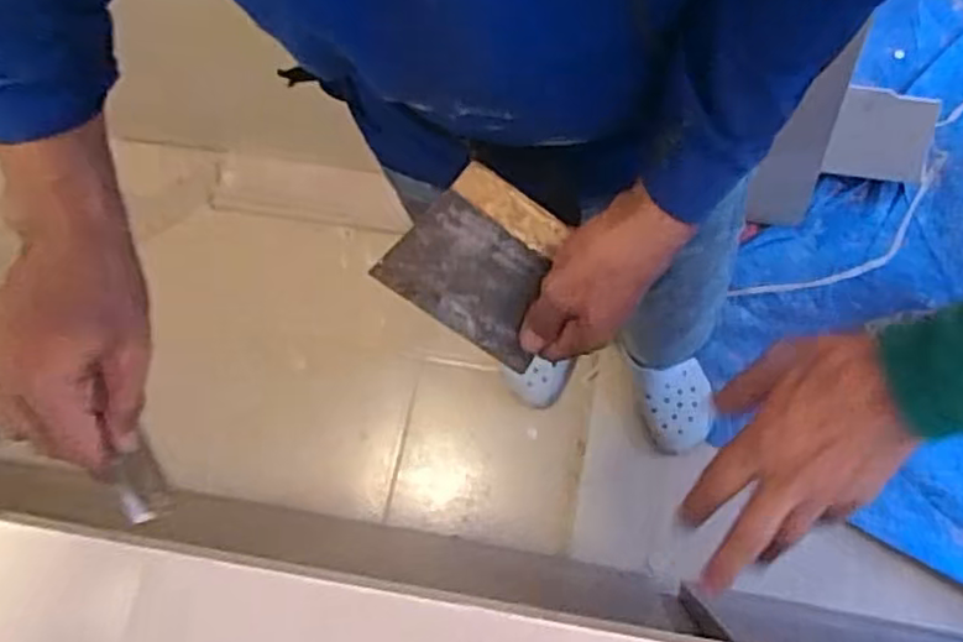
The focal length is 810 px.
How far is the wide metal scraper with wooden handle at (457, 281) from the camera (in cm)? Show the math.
Endpoints: (382, 256), (534, 360)
Actual size: about 12.1 cm
Size in the image = sqrt((534 - 382)^2 + (360 - 256)^2) = 184 px
Distance = focal length * actual size / size in the image = 810 * 12.1 / 184 = 53.3 cm
